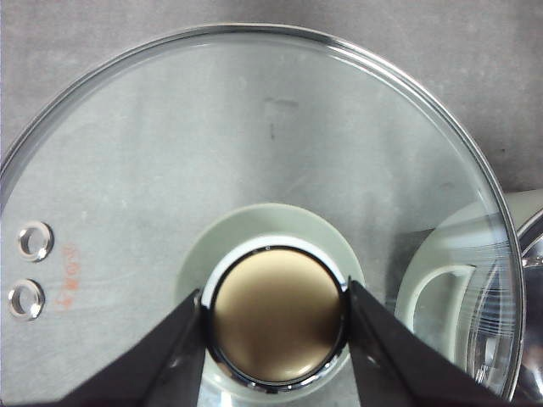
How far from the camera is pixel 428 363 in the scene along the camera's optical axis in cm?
8.1

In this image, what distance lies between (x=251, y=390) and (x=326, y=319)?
0.114 ft

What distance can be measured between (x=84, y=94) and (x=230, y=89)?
0.789 ft

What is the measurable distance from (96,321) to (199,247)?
0.271m

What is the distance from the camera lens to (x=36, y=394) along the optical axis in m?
0.339

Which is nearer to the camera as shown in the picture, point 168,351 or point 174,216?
point 168,351

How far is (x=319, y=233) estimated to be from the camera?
299 millimetres

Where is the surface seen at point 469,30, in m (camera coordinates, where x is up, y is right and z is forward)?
(0.182, 0.198, 0.409)

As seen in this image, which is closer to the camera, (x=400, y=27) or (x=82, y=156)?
(x=82, y=156)

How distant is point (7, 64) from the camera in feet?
1.227

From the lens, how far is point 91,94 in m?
0.161

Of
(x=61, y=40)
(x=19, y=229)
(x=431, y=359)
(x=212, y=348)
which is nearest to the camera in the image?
(x=431, y=359)

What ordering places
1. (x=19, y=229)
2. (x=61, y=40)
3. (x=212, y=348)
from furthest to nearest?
1. (x=61, y=40)
2. (x=19, y=229)
3. (x=212, y=348)

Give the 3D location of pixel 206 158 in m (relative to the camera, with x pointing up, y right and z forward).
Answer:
(0.044, -0.074, 0.378)

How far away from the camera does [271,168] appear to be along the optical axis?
1.250ft

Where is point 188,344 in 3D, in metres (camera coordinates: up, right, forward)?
(-0.035, -0.023, 0.096)

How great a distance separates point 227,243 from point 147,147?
0.274m

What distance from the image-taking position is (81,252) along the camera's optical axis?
1.174 feet

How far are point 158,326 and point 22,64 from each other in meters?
0.393

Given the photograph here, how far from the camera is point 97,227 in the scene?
36.2 cm

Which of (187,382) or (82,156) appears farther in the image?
(82,156)

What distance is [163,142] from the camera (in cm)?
37.6

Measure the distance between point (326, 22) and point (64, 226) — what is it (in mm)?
328
